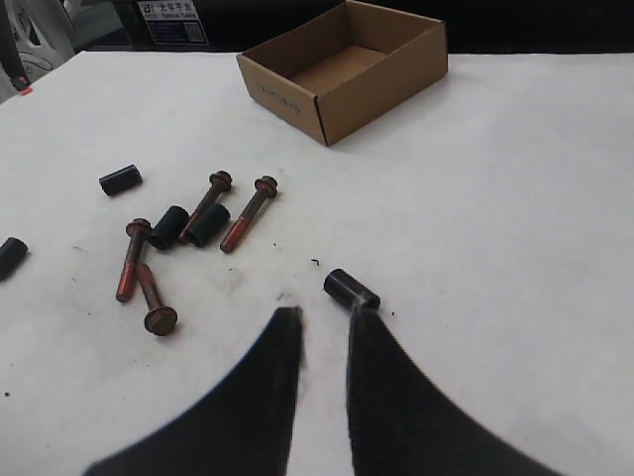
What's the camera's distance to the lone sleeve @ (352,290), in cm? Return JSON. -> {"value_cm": 28.7}
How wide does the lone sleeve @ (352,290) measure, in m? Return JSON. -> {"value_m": 0.018}
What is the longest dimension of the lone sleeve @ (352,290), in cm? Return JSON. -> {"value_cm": 3.7}
